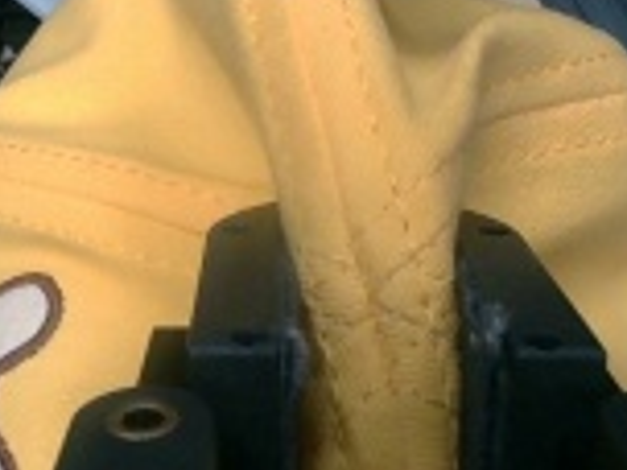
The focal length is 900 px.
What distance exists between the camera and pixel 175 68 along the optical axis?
0.125 metres

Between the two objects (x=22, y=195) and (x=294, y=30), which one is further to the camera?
(x=22, y=195)

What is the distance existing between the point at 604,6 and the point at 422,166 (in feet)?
5.073

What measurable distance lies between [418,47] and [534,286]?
0.038 m

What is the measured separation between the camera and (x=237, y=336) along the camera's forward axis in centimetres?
7.9

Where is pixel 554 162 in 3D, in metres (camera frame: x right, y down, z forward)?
(0.037, -0.011, 0.141)

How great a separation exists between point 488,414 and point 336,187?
0.028m

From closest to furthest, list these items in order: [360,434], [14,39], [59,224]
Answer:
[360,434] < [59,224] < [14,39]

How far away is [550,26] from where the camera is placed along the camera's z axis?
0.138m

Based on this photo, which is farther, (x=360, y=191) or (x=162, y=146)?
(x=162, y=146)

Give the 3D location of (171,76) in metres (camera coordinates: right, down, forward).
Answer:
(-0.020, -0.022, 0.126)

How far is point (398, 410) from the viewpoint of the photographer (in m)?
0.091

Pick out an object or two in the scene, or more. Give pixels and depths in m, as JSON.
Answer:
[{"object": "yellow hat", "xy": [76, 245], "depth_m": 0.122}]

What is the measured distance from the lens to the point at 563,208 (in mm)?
140

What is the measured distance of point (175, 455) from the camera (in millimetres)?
68

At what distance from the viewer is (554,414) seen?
0.080m

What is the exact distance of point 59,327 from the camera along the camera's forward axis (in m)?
0.115

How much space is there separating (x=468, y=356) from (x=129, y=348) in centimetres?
4.6
